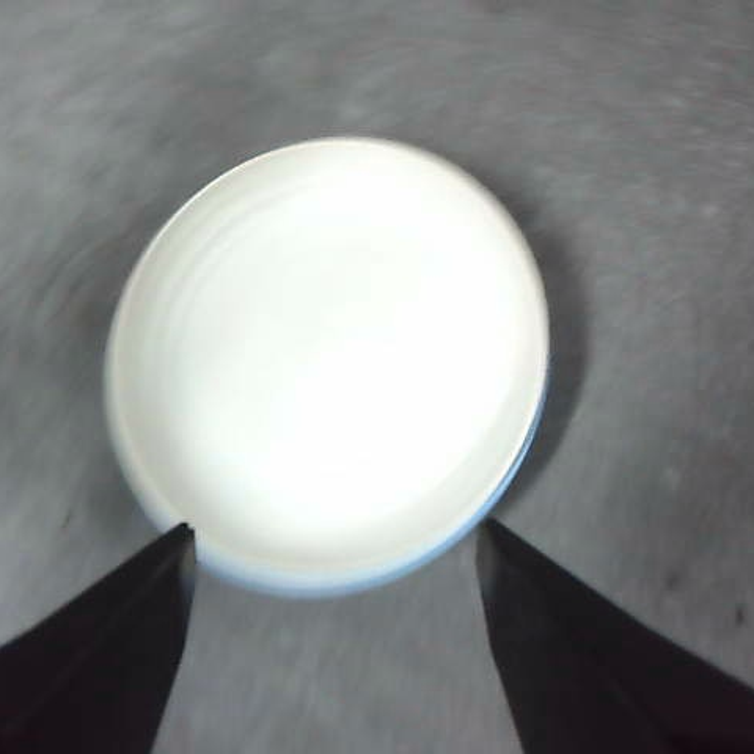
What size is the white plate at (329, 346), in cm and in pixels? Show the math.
Actual size ≈ 20.2 cm
Opposite edges: (326, 140), (326, 592)
Size in the image = 592 − 140 = 452 px
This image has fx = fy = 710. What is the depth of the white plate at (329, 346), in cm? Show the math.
Distance from the camera = focal length × actual size / size in the image = 710 × 20.2 / 452 = 31.7 cm
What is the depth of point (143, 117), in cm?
42.6
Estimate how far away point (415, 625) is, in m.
0.291
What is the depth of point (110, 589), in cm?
9.6
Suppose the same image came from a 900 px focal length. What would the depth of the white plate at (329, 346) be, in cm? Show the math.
Distance from the camera = focal length × actual size / size in the image = 900 × 20.2 / 452 = 40.2 cm
